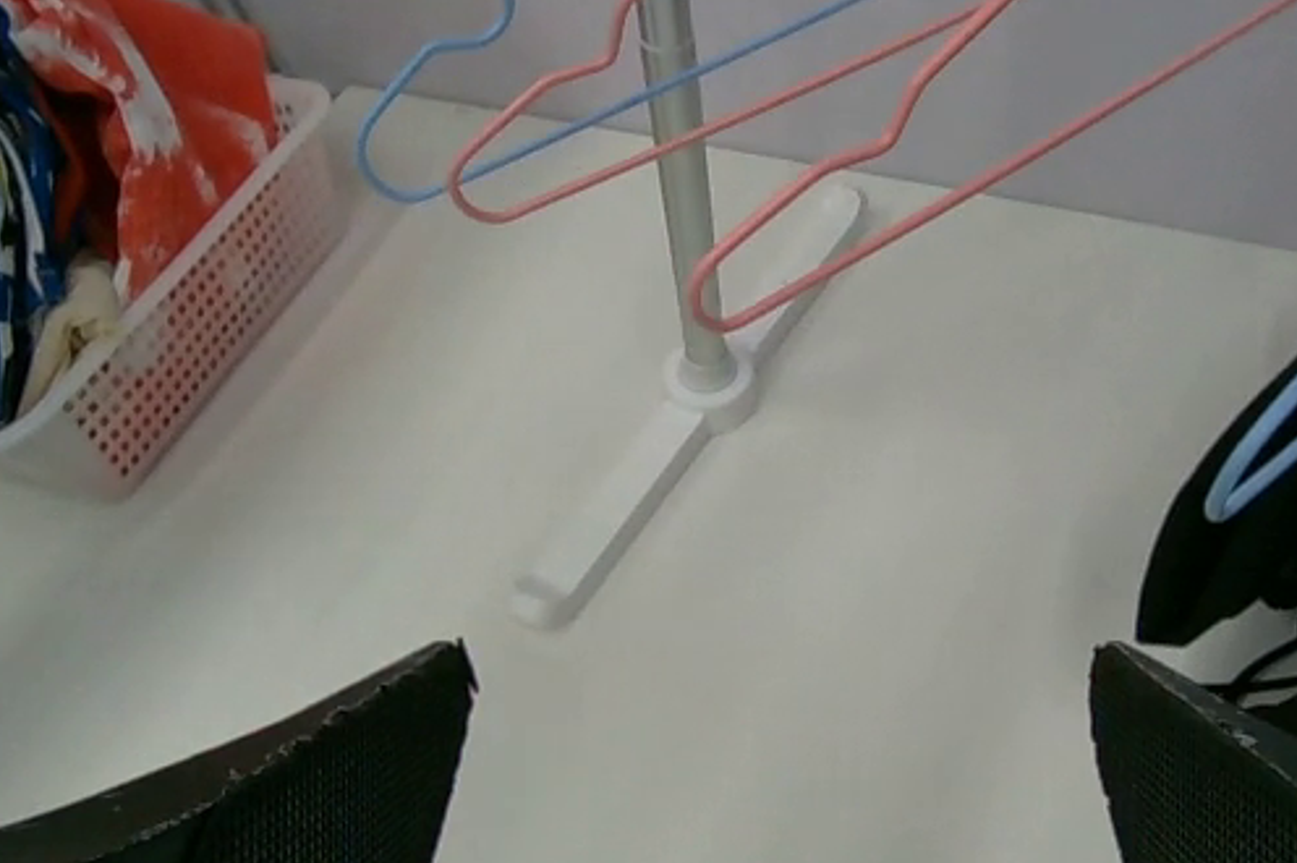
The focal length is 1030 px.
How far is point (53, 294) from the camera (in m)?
0.58
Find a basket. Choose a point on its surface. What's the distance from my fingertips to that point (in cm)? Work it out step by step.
Where the fingertips would meet: pixel (771, 663), depth ~ 14.9 cm
Basket: pixel (137, 385), depth ~ 62.3 cm
Ahead = object depth - fingertip depth = 62.3 - 14.9 = 47.4 cm
Right of the fingertips ~ -40.1 cm
Down from the fingertips ~ -10.5 cm
Distance = sqrt(ahead**2 + right**2 + down**2) = sqrt(47.4**2 + (-40.1)**2 + (-10.5)**2) = 63.0 cm
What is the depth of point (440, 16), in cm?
80.4
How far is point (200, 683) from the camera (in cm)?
57.2
